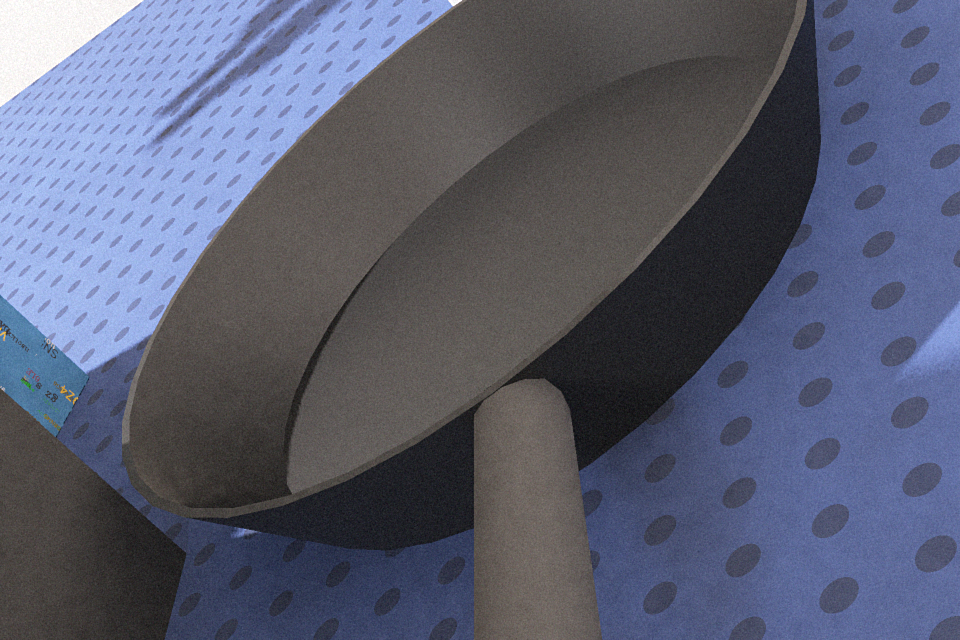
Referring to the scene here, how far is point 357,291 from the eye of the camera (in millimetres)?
563

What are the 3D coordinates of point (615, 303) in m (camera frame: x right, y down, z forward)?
(0.030, -0.004, 0.370)

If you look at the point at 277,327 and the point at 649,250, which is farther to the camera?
the point at 277,327

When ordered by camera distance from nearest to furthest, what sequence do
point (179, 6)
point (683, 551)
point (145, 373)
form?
1. point (683, 551)
2. point (145, 373)
3. point (179, 6)

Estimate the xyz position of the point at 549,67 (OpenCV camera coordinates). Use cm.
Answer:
(2.3, -8.4, 56.1)

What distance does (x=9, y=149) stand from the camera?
1099 mm

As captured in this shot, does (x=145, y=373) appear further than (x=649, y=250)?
Yes

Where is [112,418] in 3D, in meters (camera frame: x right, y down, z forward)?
(-0.139, 0.037, 0.638)

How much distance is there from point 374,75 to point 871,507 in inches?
11.62

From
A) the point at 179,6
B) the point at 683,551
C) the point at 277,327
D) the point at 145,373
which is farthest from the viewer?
the point at 179,6

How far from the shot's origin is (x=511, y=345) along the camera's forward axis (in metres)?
0.468

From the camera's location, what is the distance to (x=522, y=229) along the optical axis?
51.6cm

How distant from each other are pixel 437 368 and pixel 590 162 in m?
0.084

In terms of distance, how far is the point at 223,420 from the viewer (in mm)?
515

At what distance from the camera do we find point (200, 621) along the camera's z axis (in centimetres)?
48.0

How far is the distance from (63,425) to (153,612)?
0.644 feet

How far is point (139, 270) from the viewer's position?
744 mm

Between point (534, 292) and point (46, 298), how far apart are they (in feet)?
1.290

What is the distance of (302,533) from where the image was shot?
425 mm

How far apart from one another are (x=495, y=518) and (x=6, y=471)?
205 mm

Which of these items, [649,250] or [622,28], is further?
[622,28]

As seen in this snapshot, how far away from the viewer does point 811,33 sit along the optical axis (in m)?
0.417

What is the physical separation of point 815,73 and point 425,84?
0.182 m
